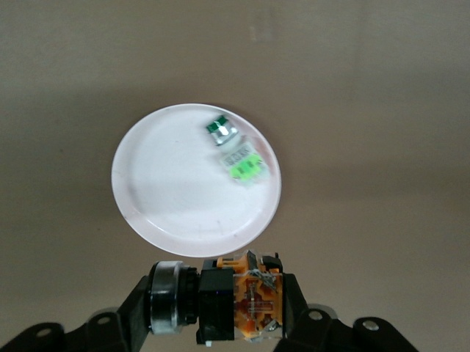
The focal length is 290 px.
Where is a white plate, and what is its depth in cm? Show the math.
Location: (177, 196)
Endpoints: (113, 163), (279, 197)
Span in the image = sqrt((279 - 113)**2 + (197 - 163)**2) = 169 px
True span ~ 18.6 cm
Depth = focal length * true span / span in the image = 290 * 18.6 / 169 = 31.9 cm
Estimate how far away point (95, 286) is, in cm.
38.7
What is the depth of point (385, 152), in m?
0.325
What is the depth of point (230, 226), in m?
0.355
